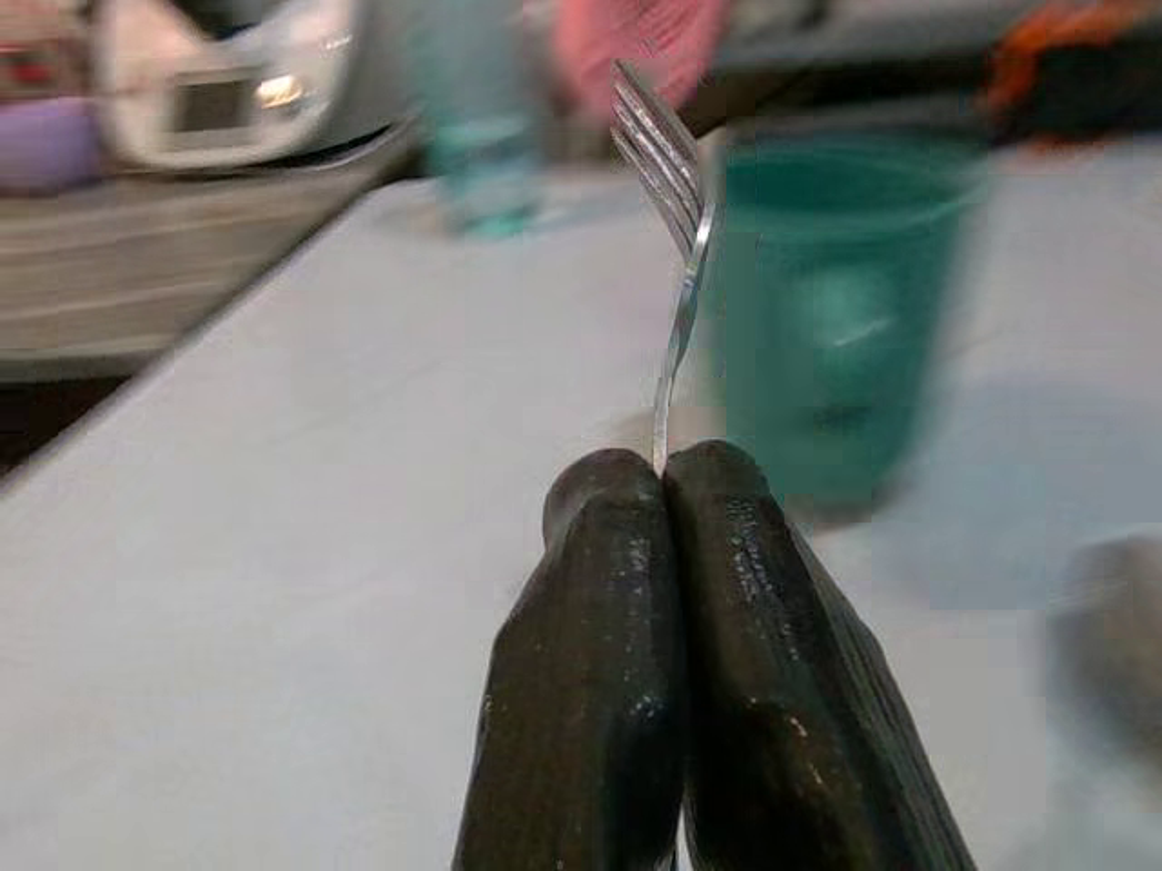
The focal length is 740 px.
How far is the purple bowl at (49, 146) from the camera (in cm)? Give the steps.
Real size ~ 10.0 cm
Edges: (49, 98), (49, 193)
Size in pixels = 193 - 98 = 95 px
Depth = focal length * real size / size in pixels = 740 * 10.0 / 95 = 77.9 cm
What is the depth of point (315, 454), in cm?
29.5
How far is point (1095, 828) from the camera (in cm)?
14.2
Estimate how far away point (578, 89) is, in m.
0.585
